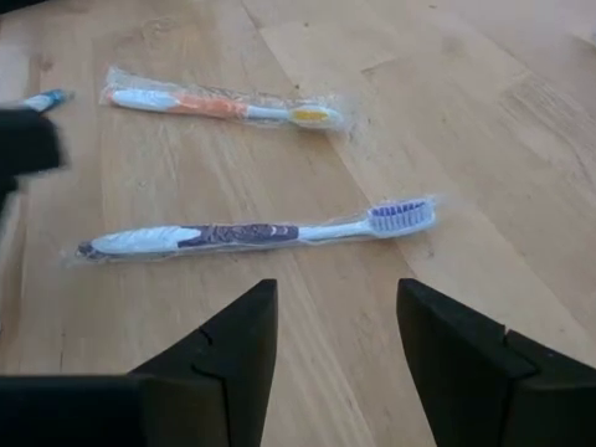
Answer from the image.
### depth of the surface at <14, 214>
241 mm

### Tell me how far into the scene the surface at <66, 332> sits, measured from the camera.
186 mm

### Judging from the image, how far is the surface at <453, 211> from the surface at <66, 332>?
195 mm

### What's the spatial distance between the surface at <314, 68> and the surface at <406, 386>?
222 mm

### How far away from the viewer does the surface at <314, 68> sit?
288 mm

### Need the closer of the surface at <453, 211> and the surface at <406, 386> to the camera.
The surface at <406, 386>

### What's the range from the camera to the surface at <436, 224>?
195 mm

